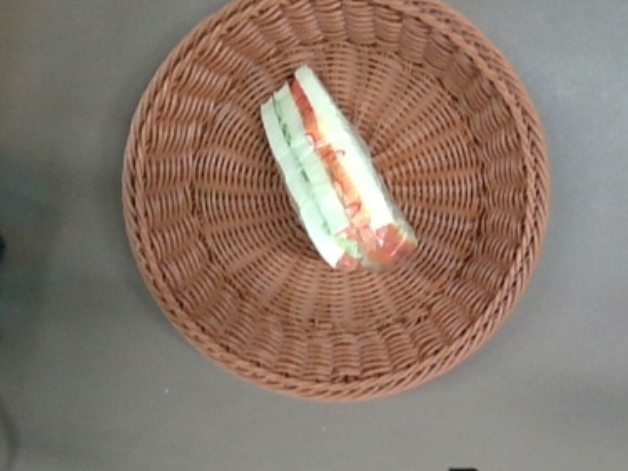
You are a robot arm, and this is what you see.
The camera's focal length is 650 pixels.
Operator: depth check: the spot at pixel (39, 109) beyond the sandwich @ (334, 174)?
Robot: yes
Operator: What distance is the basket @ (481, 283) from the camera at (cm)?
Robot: 46.8
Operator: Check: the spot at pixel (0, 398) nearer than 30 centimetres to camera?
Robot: no
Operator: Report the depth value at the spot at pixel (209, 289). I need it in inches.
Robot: 19.6
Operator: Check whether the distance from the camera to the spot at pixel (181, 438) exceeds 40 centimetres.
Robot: yes
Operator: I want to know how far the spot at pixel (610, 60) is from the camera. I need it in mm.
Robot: 471
